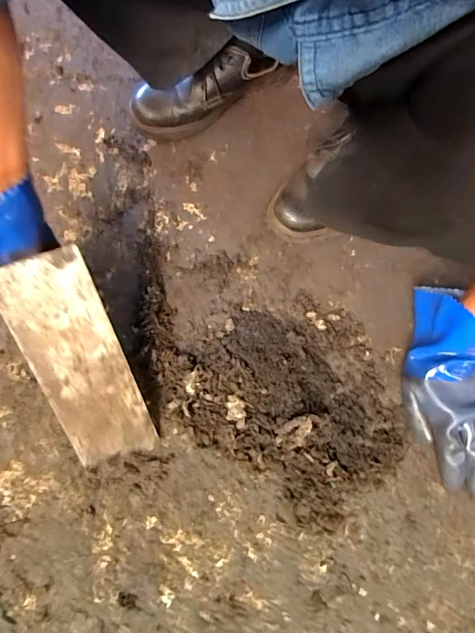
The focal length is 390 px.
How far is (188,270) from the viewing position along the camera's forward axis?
55.6 cm

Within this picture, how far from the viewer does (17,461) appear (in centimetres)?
51.8

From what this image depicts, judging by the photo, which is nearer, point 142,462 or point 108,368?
point 108,368

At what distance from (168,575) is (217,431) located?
0.174 meters

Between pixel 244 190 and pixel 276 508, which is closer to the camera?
pixel 276 508

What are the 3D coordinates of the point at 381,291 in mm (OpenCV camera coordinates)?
(201, -37, 546)

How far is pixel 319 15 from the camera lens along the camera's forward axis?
0.576 ft

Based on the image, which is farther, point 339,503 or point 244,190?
point 244,190

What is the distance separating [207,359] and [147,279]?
143 millimetres

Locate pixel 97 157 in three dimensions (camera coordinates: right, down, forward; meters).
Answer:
(-0.224, -0.255, 0.596)

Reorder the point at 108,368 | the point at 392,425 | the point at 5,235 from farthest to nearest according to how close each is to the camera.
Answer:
the point at 392,425
the point at 108,368
the point at 5,235

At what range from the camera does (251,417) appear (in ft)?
1.630

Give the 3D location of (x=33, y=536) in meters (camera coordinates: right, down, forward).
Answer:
(-0.252, 0.268, 0.501)

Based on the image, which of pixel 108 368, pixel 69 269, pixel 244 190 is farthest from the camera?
pixel 244 190

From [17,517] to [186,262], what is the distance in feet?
1.273

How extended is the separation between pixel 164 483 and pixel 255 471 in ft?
0.378

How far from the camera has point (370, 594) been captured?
1.577 feet

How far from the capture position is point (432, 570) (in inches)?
19.15

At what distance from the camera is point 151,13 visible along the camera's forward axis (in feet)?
1.396

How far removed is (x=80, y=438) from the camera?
0.494m

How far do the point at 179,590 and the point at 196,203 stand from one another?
1.639 feet

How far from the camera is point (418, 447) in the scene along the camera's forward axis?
507 mm

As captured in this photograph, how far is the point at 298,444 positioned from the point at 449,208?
1.218 feet
